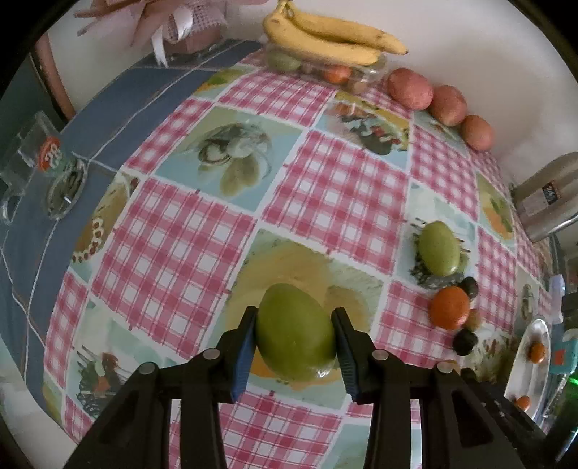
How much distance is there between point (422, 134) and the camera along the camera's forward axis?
24.4cm

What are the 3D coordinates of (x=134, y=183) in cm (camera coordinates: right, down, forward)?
(-15.5, -6.9, 16.8)

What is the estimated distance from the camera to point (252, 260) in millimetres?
164

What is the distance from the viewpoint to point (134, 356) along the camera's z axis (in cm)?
12.8

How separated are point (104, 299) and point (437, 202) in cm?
34.8

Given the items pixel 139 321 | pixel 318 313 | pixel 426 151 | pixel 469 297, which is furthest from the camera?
pixel 426 151

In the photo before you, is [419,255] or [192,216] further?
[419,255]

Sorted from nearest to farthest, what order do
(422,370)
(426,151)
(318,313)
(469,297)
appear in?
(422,370)
(318,313)
(469,297)
(426,151)

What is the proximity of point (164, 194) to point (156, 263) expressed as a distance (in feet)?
0.21

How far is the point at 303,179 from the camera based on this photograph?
0.19 metres

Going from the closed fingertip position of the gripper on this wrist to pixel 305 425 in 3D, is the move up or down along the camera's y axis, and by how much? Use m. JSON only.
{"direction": "down", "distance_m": 0.096}

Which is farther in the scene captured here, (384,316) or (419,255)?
(419,255)

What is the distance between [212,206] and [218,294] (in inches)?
2.85

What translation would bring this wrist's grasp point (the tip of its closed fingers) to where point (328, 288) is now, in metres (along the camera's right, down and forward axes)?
(0.027, -0.008, 0.036)

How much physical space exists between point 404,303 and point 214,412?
0.562 feet

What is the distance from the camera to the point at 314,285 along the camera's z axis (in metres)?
0.17

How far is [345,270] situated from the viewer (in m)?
0.17

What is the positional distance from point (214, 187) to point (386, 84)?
1.039 ft

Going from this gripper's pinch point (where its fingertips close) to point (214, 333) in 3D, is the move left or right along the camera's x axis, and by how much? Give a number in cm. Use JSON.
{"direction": "left", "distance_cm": 5.6}

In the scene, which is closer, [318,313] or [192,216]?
[318,313]

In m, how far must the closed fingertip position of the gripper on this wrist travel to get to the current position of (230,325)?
0.05

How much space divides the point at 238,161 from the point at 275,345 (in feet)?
0.54

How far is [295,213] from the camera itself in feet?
0.59

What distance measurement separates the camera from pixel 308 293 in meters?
0.16

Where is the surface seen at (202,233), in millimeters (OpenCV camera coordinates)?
(-71, -16, 165)

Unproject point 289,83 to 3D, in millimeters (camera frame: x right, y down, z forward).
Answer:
(-5, -232, 236)

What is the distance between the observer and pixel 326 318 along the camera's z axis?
3.90 inches
